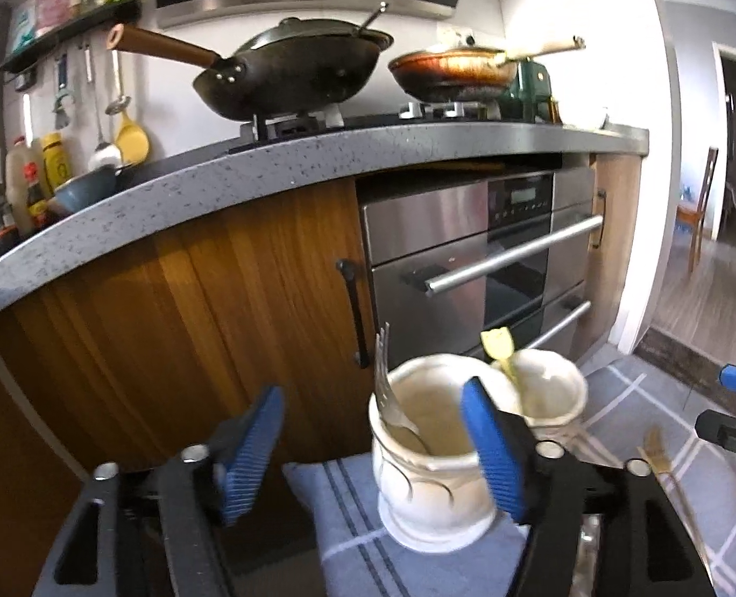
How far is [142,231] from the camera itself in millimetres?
230

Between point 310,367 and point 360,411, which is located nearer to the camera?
point 310,367

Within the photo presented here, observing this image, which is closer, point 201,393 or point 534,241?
point 201,393

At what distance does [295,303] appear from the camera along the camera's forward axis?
0.364 metres

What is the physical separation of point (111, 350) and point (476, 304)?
20.47 inches

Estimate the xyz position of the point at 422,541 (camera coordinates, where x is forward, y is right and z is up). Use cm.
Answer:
(21.0, 4.3, -19.3)

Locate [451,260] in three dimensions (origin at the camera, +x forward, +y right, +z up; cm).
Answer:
(45.9, 11.8, 5.4)

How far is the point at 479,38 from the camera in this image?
918 millimetres

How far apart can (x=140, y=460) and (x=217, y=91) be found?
0.561 metres

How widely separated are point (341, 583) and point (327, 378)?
0.265 m

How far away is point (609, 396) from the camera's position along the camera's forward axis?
1.044 feet

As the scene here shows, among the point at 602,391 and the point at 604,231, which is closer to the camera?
the point at 602,391

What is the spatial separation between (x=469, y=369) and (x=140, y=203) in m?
0.283

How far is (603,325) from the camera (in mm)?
965

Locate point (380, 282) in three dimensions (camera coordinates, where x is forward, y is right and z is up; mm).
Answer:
(411, 15, 20)

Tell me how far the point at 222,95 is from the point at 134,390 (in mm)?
452

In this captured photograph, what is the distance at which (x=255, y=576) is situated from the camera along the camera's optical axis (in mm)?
553

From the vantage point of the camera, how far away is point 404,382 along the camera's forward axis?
0.659 feet

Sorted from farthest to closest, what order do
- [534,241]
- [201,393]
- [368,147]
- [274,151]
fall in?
[534,241] > [201,393] > [368,147] > [274,151]

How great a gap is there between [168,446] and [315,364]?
231 millimetres

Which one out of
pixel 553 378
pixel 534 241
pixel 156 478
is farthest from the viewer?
pixel 534 241

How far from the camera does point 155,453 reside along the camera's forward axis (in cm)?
33.4

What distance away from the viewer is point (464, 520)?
170mm
